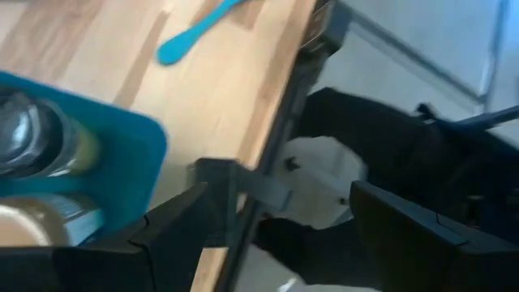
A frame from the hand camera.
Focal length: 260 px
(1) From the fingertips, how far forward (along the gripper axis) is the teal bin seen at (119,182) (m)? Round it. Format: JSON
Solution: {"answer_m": 0.10}
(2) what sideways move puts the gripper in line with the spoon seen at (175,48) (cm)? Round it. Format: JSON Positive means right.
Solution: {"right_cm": -9}
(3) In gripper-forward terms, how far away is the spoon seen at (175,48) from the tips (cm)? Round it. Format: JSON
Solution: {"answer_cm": 17}
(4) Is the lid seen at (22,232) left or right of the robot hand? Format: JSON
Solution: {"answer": "left"}
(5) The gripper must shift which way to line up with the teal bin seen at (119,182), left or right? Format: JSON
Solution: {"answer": "left"}
